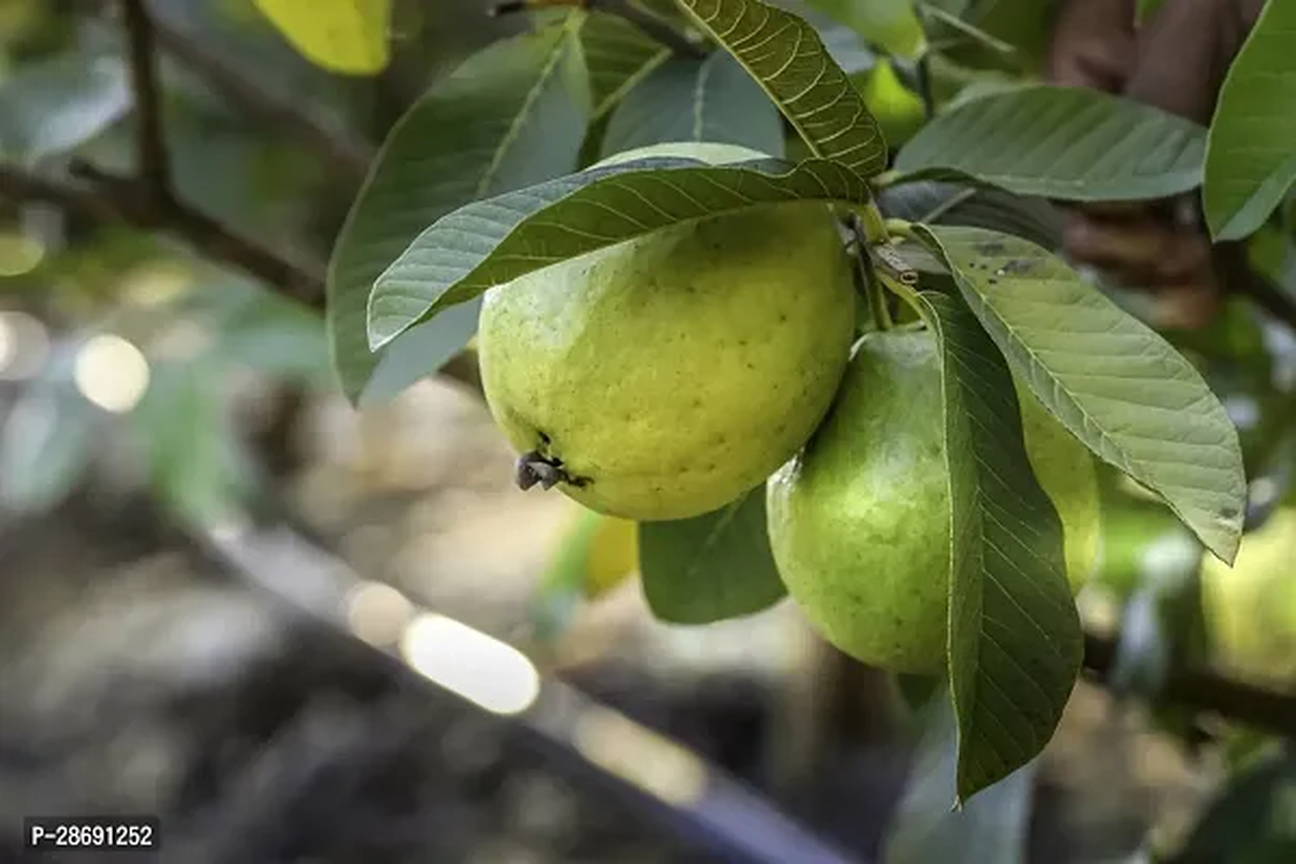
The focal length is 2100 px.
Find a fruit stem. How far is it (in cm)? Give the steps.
Location: (869, 277)
Endpoints: (852, 214), (884, 329)
Apparent span = sqrt((884 - 852)^2 + (329 - 214)^2) = 119 px
Physical span: about 2.6 cm
Distance from the camera = focal length * physical span / apparent span = 2100 * 2.6 / 119 = 45.9 cm
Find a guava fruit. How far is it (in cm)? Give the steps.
Location: (672, 357)
Endpoints: (508, 435), (849, 271)
Apparent span = sqrt((849 - 508)^2 + (435 - 271)^2) = 378 px
Physical span: about 7.5 cm
Distance from the camera = focal length * physical span / apparent span = 2100 * 7.5 / 378 = 41.7 cm
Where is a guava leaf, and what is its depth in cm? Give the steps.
Location: (999, 564)
Endpoints: (955, 297), (1016, 767)
Apparent span = sqrt((1016 - 955)^2 + (767 - 297)^2) = 474 px
Physical span: about 9.1 cm
Distance from the camera = focal length * physical span / apparent span = 2100 * 9.1 / 474 = 40.3 cm
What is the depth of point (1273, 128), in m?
0.44
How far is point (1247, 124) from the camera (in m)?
0.45
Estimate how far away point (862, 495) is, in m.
0.43
